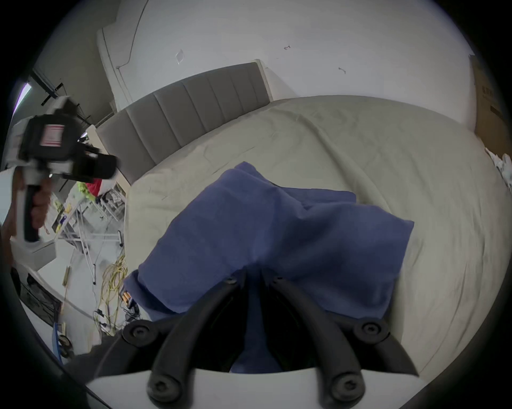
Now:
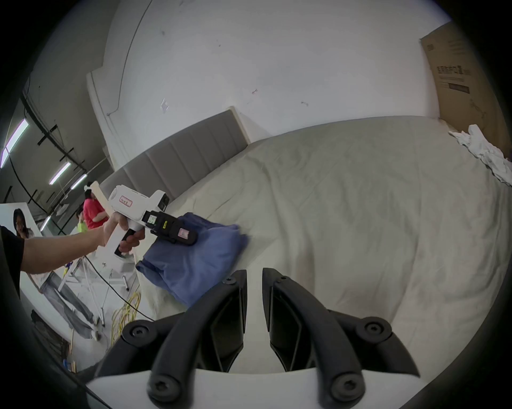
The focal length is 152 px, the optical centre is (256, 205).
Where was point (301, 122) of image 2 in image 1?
[334, 88]
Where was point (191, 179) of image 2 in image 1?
[202, 128]
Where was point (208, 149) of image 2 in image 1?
[226, 98]
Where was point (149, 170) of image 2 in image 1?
[155, 113]
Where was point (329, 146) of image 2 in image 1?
[376, 114]
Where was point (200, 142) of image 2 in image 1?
[218, 89]
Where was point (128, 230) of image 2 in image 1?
moved
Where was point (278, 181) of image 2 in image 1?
[325, 134]
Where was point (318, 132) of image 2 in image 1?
[357, 101]
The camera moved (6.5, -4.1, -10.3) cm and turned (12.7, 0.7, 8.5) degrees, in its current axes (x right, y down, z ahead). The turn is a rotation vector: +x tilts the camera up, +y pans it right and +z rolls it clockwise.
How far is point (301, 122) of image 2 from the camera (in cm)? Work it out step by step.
Match in image 1: (334, 88)
Lens distortion: too large to triangulate
Depth ≈ 94.0 cm
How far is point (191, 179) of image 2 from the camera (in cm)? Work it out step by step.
Match in image 1: (202, 128)
Lens distortion: too large to triangulate
Depth ≈ 90.6 cm
